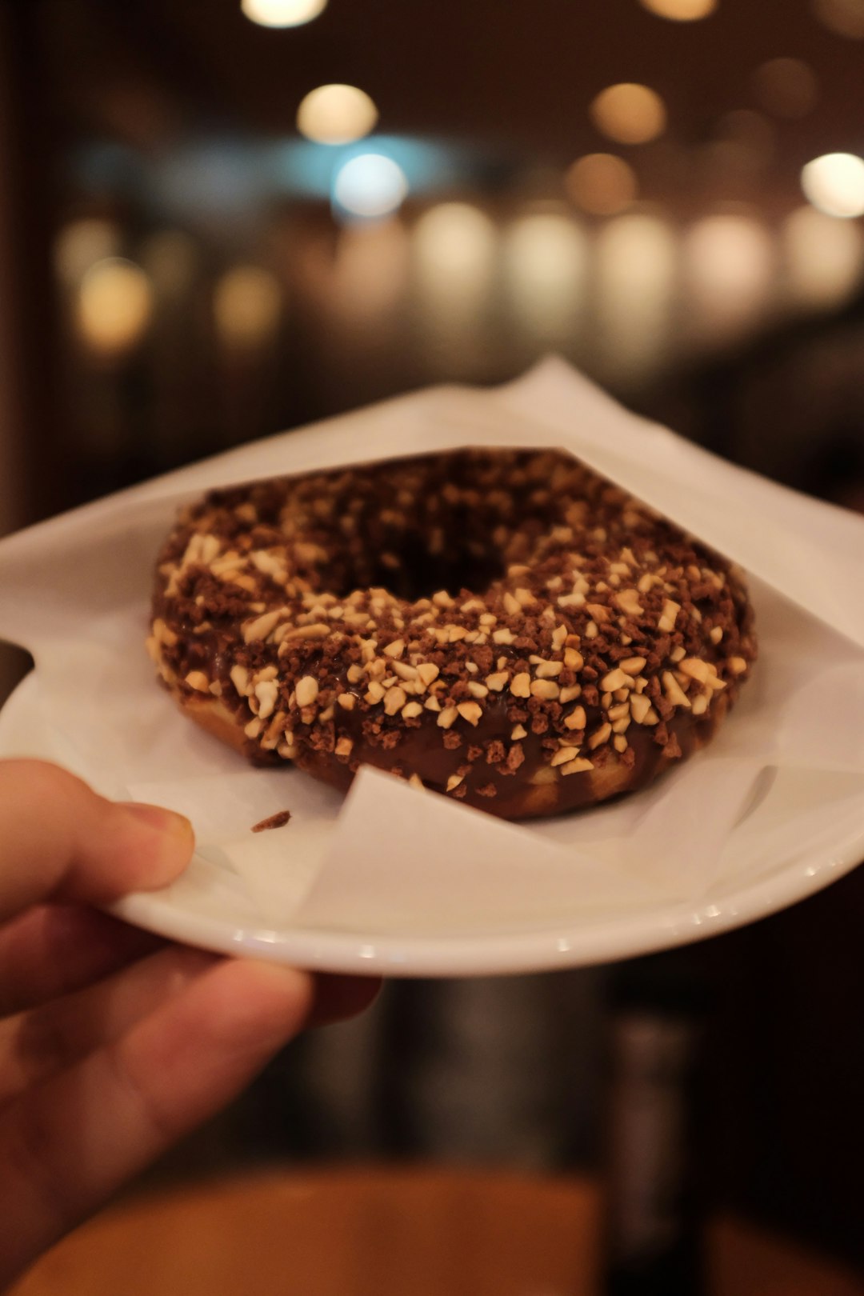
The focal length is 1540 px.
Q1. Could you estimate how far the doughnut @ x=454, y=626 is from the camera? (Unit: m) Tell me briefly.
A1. Approximately 0.220 metres.

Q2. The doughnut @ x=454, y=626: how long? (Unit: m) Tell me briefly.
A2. Roughly 0.088 metres.

